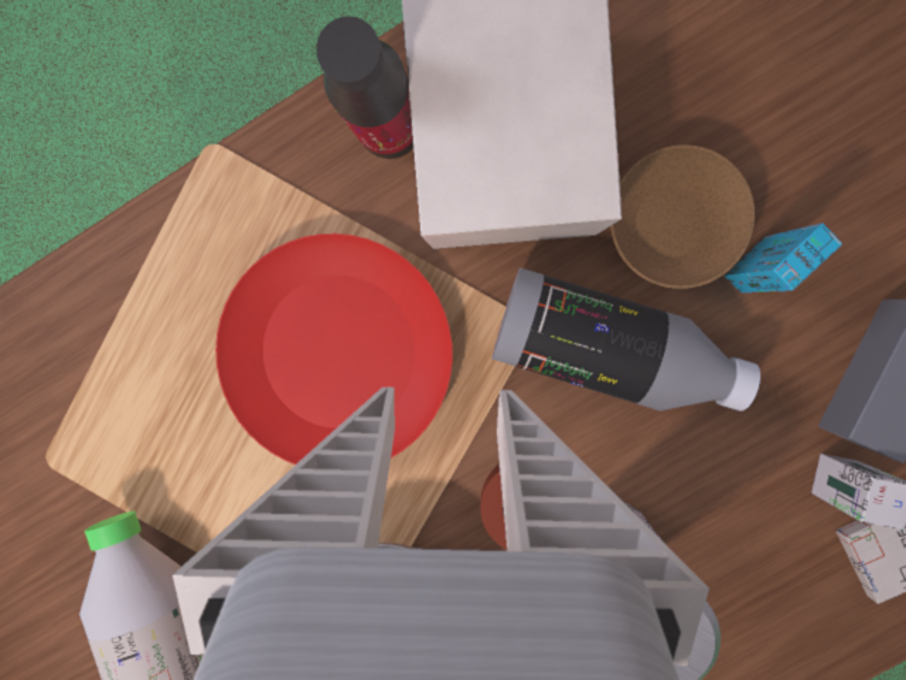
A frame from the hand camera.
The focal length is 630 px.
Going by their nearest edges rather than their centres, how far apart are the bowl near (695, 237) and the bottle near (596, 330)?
About 15 mm.
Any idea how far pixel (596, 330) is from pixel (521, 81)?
About 141 mm.
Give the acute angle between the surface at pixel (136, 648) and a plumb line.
About 70 degrees.
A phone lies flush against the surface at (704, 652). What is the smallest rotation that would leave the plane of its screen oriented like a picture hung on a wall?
About 89 degrees.
